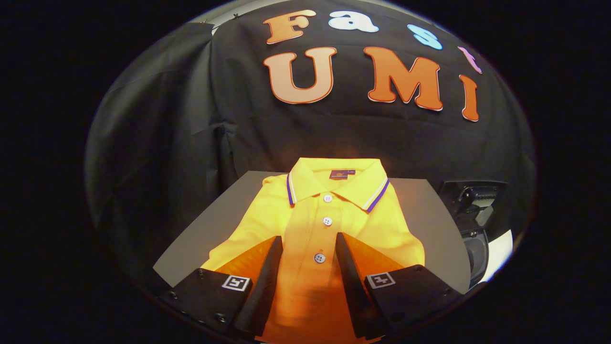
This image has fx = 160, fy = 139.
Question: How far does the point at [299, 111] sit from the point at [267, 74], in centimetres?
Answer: Approx. 27.1 centimetres

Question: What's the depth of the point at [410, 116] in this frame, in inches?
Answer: Approx. 20.3 inches

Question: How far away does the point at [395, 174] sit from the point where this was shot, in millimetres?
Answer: Approx. 682 millimetres

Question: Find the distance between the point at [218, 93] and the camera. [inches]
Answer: Approx. 21.9 inches

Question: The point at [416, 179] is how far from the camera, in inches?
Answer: Approx. 11.3 inches

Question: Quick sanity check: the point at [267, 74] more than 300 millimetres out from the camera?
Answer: Yes

